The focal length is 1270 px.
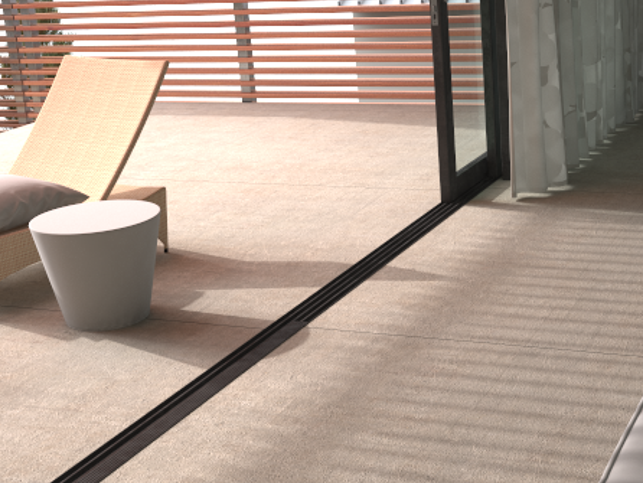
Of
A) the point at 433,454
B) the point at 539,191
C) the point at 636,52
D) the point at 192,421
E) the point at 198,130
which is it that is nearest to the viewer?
the point at 433,454

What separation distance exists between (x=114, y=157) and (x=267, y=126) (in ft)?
9.82

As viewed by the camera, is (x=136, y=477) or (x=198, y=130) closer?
(x=136, y=477)

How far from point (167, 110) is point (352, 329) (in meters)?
5.09

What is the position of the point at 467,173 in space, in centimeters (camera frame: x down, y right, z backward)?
(-33, 71, -616)

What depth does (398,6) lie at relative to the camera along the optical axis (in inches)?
337

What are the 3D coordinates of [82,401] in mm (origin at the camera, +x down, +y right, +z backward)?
(501, -746, -4058)

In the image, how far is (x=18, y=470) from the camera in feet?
11.9

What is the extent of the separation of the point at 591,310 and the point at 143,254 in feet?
5.30

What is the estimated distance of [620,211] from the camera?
560 centimetres

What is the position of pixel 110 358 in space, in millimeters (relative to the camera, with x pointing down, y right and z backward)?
(397, -719, -4408)

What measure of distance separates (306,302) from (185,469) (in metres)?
1.38

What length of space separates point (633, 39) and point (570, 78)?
4.47 ft

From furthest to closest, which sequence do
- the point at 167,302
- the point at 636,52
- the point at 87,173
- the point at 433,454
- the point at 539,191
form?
the point at 636,52 > the point at 539,191 > the point at 87,173 > the point at 167,302 > the point at 433,454

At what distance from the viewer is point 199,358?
14.2 feet

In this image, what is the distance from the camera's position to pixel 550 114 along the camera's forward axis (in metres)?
5.96

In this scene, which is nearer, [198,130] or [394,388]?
[394,388]

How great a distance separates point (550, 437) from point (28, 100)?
7.59m

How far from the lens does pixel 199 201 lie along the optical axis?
21.3 feet

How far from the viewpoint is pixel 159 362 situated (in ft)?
14.2

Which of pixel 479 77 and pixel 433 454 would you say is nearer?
pixel 433 454

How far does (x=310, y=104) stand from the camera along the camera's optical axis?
900cm

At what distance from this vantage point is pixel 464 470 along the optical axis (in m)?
3.32
